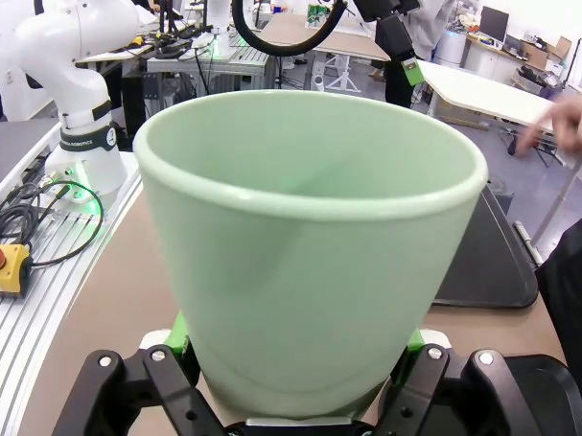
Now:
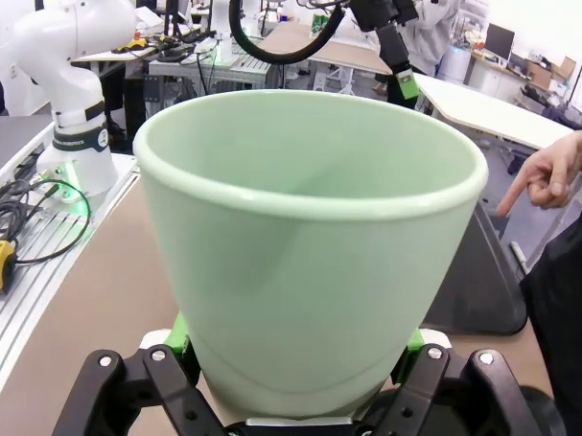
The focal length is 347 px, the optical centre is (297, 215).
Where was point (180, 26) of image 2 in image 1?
[176, 22]
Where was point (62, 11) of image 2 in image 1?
[64, 14]
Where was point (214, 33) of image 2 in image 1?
[210, 27]
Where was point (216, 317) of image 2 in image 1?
on the gripper
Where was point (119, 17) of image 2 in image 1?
[121, 17]
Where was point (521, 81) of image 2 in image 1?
[517, 63]
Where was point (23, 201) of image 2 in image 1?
[34, 204]
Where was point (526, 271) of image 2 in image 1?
[531, 250]
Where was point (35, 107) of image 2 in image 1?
[34, 111]
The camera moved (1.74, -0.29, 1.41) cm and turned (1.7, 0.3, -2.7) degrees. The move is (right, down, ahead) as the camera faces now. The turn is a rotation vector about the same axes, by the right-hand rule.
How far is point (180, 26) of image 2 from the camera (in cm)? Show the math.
Same point in image 1: (176, 22)
Lens distortion: too large to triangulate
Depth ~ 213.4 cm
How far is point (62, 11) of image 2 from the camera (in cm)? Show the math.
Same point in image 1: (64, 14)
Lens distortion: too large to triangulate
Depth ~ 42.8 cm
